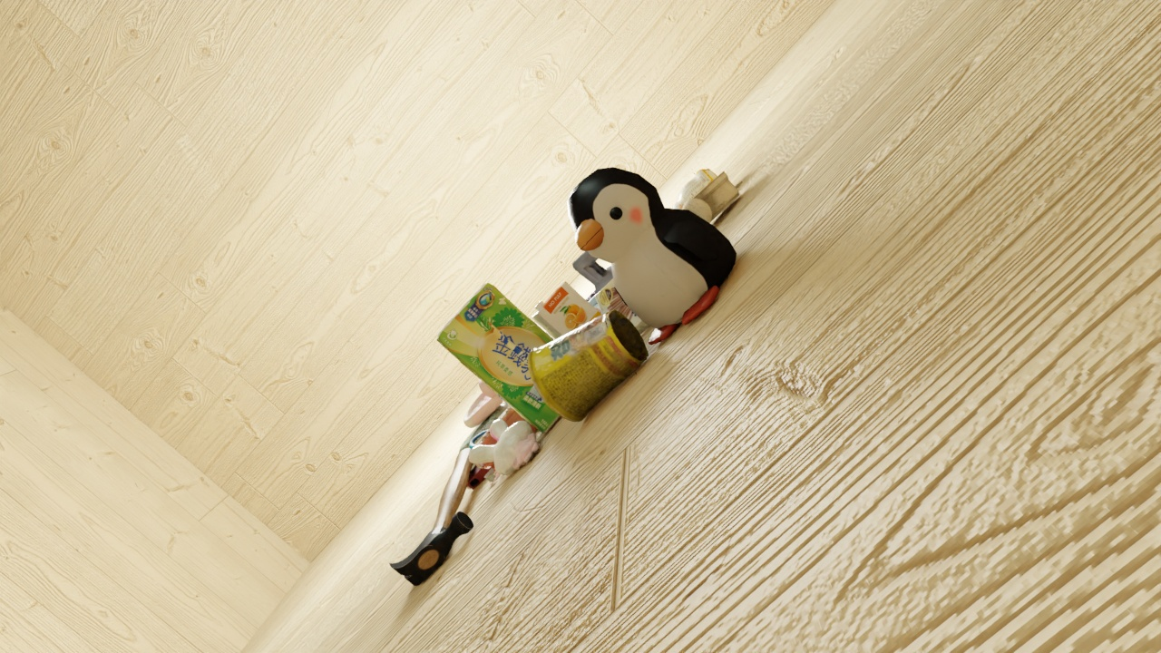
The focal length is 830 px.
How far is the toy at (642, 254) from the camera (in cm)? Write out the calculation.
Edge pixels: (595, 170), (704, 312)
Real size ≈ 19.5 cm
Apparent size = √((704 - 595)² + (312 - 170)²) = 179 px
Depth = focal length · real size / apparent size = 830 · 19.5 / 179 = 90.4 cm
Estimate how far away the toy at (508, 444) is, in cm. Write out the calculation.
Edge pixels: (473, 464), (532, 428)
Real size ≈ 9.0 cm
Apparent size = √((532 - 473)² + (464 - 428)²) = 69 px
Depth = focal length · real size / apparent size = 830 · 9.0 / 69 = 108.3 cm
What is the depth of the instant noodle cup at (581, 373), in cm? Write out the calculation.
Edge pixels: (543, 399), (630, 321)
Real size ≈ 13.0 cm
Apparent size = √((630 - 543)² + (399 - 321)²) = 117 px
Depth = focal length · real size / apparent size = 830 · 13.0 / 117 = 92.2 cm
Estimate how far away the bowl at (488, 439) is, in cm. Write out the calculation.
Edge pixels: (502, 404), (473, 478)
Real size ≈ 13.9 cm
Apparent size = √((502 - 473)² + (478 - 404)²) = 79 px
Depth = focal length · real size / apparent size = 830 · 13.9 / 79 = 146.0 cm
